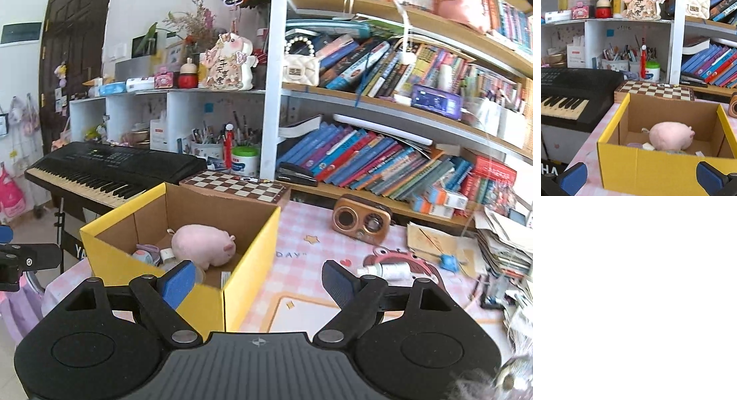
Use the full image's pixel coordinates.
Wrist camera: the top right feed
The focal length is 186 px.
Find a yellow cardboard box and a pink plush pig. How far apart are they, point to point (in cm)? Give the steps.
Yellow cardboard box: pixel (671, 171), depth ≈ 28.7 cm
Pink plush pig: pixel (671, 135), depth ≈ 39.9 cm
Gap in the image plane ≈ 5.1 cm
Depth gap = 39.9 - 28.7 = 11.2 cm
Straight-line distance = sqrt(gap in the image plane^2 + depth gap^2) = sqrt(5.1^2 + 11.2^2) = 12.3 cm
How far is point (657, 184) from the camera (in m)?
0.309
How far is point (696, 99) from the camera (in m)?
0.748
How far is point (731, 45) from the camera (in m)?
0.678
